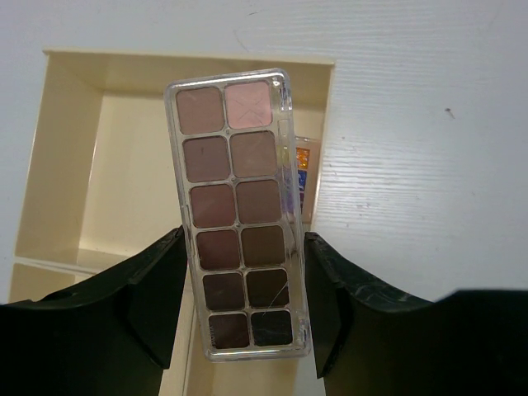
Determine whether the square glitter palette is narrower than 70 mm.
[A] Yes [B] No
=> [A]
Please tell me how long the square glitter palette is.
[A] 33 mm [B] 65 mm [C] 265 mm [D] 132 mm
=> [D]
